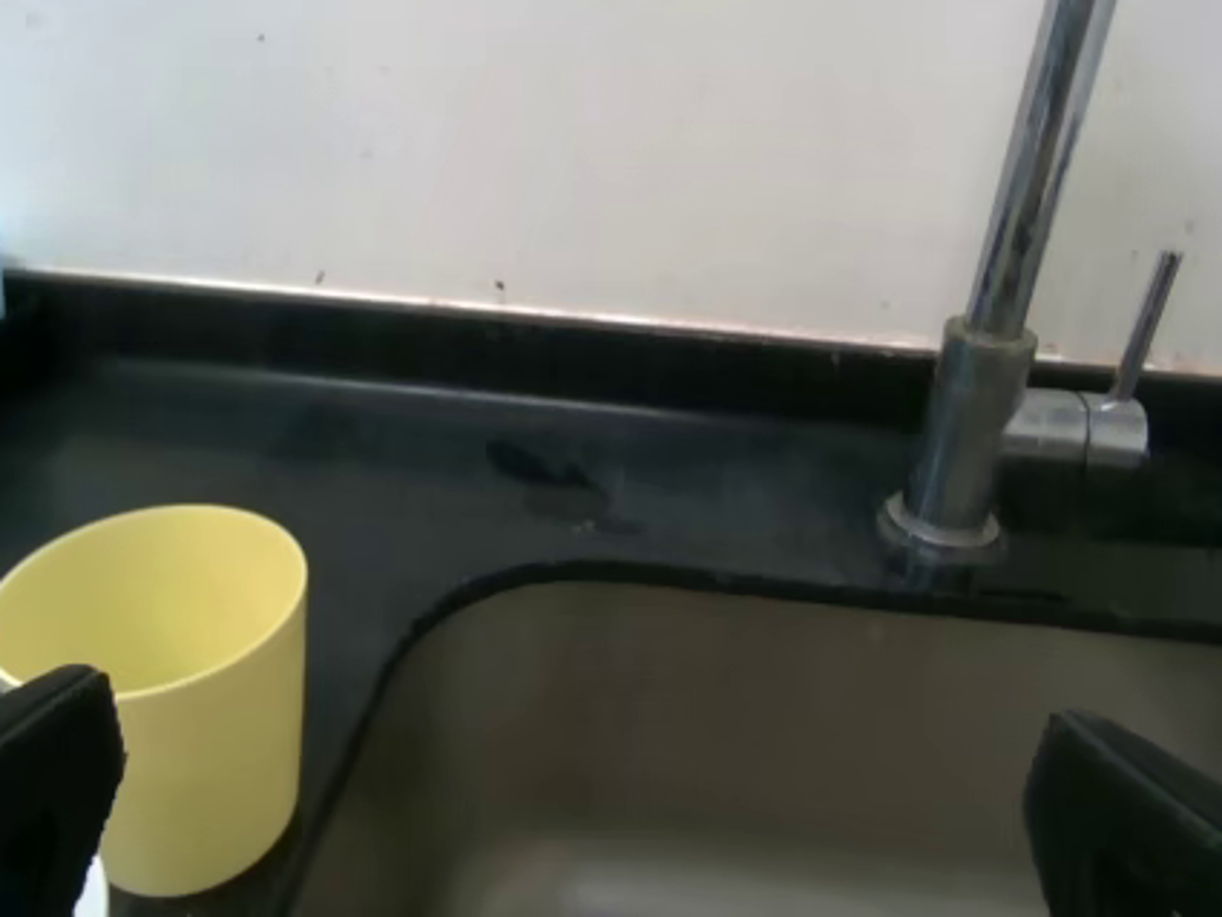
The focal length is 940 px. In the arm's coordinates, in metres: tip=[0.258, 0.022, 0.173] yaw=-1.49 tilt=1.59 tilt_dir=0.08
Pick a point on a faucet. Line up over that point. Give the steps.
Faucet: at (1010, 257)
Going straight down, the gripper lands: below the image
Error right in the image ≈ 0.165 m
Error up in the image ≈ 0.285 m
Image right, in the arm's axes = (cos(yaw), sin(yaw)) = (cos(-1.49), sin(-1.49)) = (0.081, -0.997)
Image up, in the arm's axes = (-sin(yaw), cos(yaw)) = (0.997, 0.081)
Move = error right * image right + error up * image up = 0.165 * (0.081, -0.997) + 0.285 * (0.997, 0.081) = (0.298, -0.141) m
New position = tip + move = (0.258, 0.022) + (0.298, -0.141) = (0.556, -0.119) m
Length of the move = sqrt(0.298^2 + (-0.141)^2) = 0.330 m
Lined up before the move (within 0.02 m)? 0.330 >= 0.02, so no
